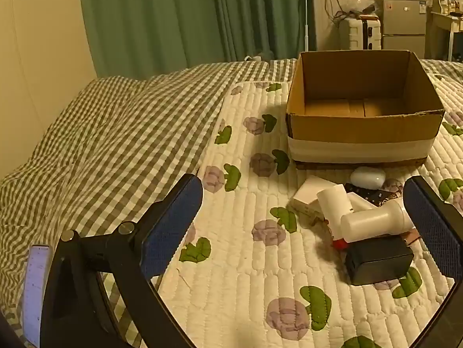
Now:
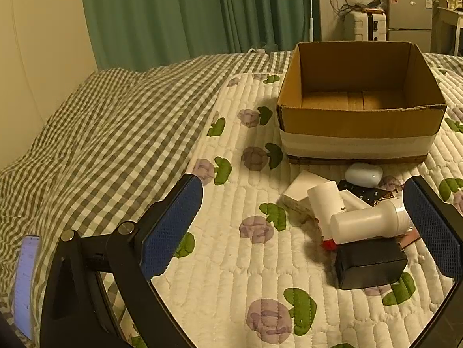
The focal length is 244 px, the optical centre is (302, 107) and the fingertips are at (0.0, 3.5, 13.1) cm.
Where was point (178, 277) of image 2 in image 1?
[197, 281]
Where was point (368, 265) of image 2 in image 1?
[377, 261]
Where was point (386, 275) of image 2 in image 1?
[394, 270]
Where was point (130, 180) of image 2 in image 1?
[142, 189]
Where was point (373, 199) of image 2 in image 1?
[378, 200]
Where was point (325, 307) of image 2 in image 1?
[339, 303]
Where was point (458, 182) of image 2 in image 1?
[457, 182]
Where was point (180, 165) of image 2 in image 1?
[190, 172]
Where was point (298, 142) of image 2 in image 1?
[304, 148]
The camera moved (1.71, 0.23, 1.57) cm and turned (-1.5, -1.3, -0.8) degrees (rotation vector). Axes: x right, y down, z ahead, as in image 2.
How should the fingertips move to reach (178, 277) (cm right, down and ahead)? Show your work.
Match in image 1: (197, 281)
Lens distortion: too large to triangulate
Depth by eye: about 18.5 cm
Right of the camera: about -13.1 cm
Down from the camera: about 17.8 cm
From the fingertips = (right, down, depth) - fingertips = (-13.1, 17.8, 18.5) - (0.0, 3.5, 13.1) = (-13.1, 14.3, 5.4) cm
Between the fingers? no
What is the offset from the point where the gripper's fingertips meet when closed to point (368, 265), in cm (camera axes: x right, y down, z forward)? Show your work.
Match in image 1: (377, 261)
Lens distortion: too large to triangulate
Depth by eye: about 18.5 cm
Right of the camera: about 6.1 cm
Down from the camera: about 14.6 cm
From the fingertips = (right, down, depth) - fingertips = (6.1, 14.6, 18.5) - (0.0, 3.5, 13.1) = (6.1, 11.1, 5.4) cm
Between the fingers? no
